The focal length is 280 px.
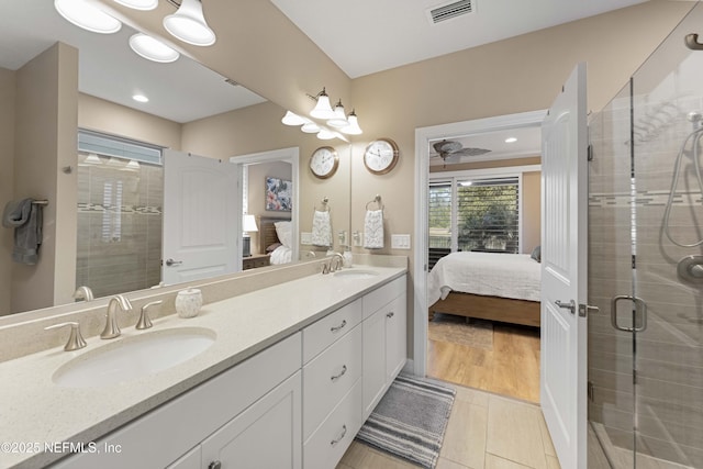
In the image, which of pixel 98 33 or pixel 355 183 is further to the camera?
pixel 355 183

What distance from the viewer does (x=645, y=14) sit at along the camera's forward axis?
1.73 meters

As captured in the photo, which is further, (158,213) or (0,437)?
(158,213)

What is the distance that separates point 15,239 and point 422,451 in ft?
6.45

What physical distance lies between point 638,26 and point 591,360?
2.07 meters

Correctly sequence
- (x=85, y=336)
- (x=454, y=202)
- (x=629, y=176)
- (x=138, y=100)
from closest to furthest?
(x=85, y=336)
(x=138, y=100)
(x=629, y=176)
(x=454, y=202)

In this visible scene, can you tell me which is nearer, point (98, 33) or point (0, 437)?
point (0, 437)

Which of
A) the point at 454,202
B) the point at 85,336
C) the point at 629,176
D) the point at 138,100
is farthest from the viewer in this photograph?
the point at 454,202

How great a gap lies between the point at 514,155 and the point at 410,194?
12.8ft

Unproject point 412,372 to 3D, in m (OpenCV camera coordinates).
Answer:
(0.52, 1.17, 2.39)

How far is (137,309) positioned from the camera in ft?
3.61

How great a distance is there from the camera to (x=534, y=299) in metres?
3.15

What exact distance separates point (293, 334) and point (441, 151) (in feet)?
11.9

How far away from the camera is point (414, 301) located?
2402 mm

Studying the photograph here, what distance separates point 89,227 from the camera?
1.00 m

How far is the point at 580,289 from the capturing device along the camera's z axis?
1.24m

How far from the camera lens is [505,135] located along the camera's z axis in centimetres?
411

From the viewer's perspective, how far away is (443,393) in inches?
83.0

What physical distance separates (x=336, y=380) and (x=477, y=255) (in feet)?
11.7

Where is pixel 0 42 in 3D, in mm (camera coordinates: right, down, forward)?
(-991, -543, 800)

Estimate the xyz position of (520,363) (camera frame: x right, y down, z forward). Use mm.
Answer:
(1541, 1175, 2590)

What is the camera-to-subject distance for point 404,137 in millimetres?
2420

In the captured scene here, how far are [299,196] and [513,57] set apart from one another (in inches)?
73.5
